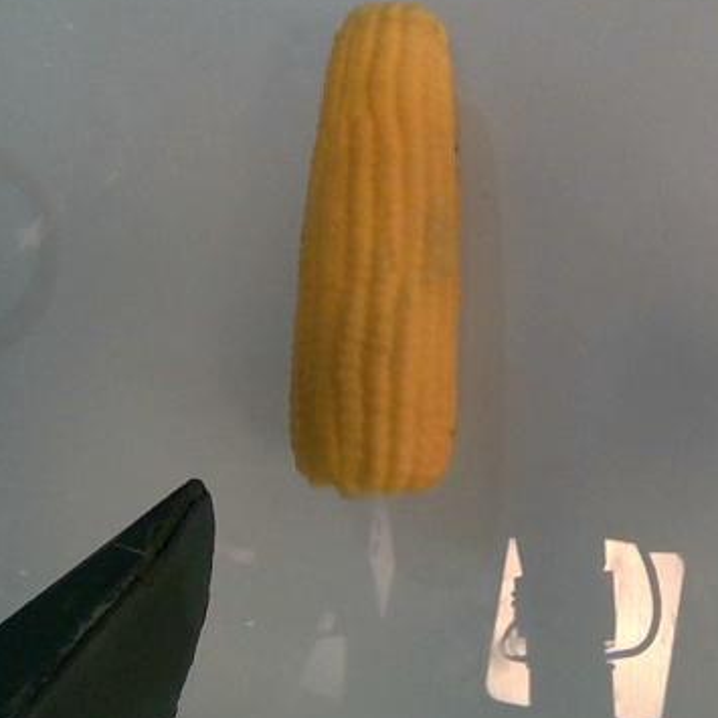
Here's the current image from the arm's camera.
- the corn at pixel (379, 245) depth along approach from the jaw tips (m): 0.14
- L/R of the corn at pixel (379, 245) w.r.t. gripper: left
